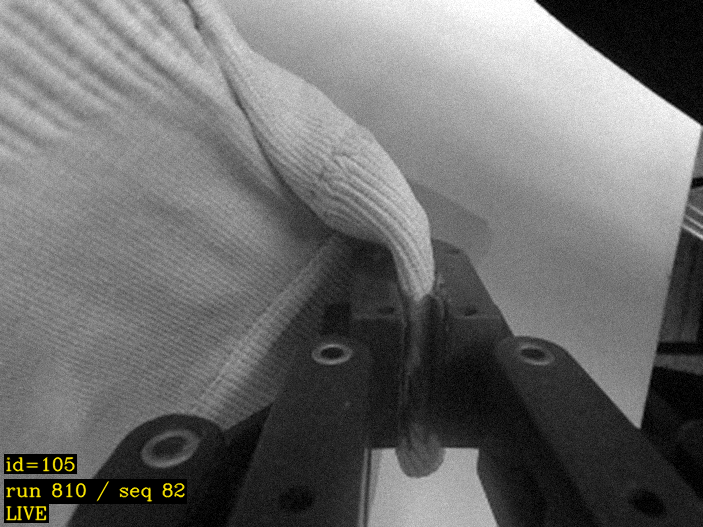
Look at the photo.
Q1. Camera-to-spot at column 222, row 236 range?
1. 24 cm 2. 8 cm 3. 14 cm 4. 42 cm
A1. 3.

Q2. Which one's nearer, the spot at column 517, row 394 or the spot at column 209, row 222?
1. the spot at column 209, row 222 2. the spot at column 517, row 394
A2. 2.

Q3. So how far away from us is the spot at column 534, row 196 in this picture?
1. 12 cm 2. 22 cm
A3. 2.

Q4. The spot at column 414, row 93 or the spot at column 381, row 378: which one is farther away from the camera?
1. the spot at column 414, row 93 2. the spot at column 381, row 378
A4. 1.

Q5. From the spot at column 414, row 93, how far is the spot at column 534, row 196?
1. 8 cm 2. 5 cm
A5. 1.

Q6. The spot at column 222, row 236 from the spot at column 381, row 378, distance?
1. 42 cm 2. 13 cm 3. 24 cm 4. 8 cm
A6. 4.

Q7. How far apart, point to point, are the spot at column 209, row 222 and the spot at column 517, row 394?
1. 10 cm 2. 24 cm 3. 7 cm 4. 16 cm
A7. 1.

